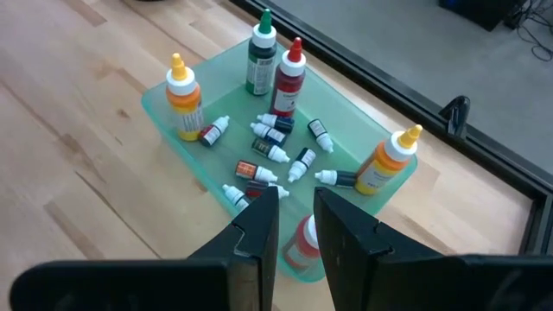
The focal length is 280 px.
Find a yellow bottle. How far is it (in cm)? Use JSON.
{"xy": [394, 151], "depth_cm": 27.5}
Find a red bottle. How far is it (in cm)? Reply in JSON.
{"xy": [290, 69], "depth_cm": 30.7}
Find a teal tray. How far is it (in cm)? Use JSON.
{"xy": [227, 100], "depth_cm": 39.3}
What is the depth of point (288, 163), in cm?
35.6
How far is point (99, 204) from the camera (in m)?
0.30
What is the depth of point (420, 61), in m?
1.87
